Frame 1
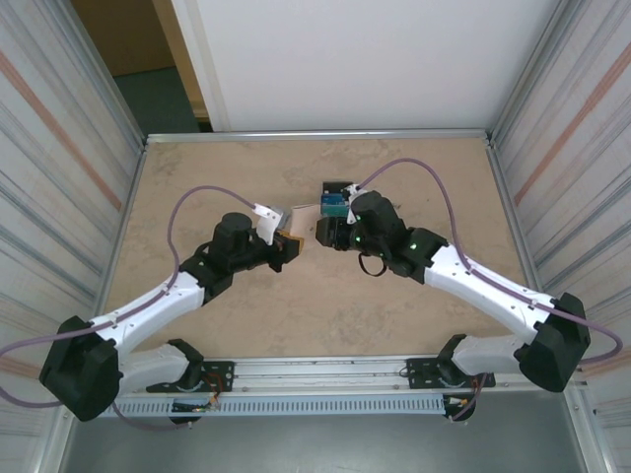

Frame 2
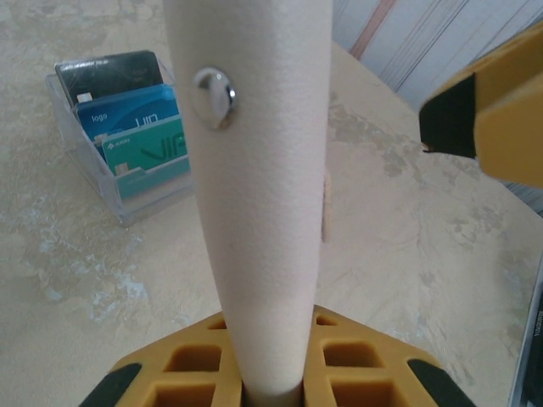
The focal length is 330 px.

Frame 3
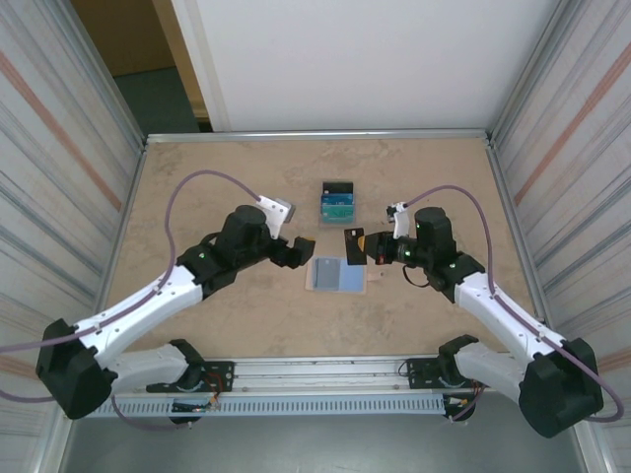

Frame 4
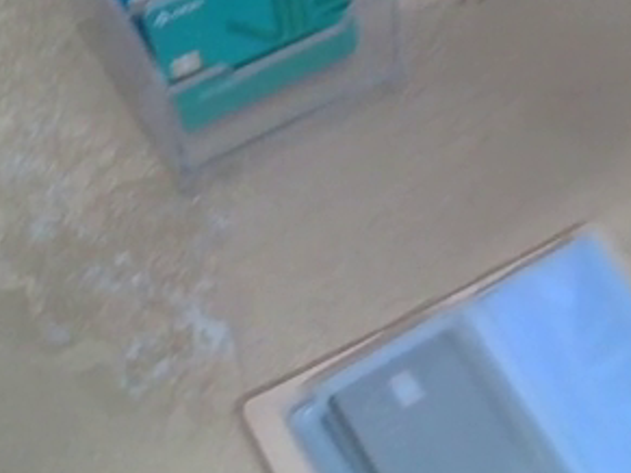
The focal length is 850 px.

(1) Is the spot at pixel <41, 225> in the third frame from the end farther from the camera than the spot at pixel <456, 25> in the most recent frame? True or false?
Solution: false
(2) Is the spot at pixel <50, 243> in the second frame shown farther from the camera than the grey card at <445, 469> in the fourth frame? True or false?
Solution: false
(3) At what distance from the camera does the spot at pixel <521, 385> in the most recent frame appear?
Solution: ~30.6 centimetres
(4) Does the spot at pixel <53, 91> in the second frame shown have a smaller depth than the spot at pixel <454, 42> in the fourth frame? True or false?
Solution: true
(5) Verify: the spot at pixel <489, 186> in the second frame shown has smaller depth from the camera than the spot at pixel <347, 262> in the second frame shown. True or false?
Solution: false
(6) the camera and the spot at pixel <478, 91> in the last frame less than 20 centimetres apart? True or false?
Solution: false
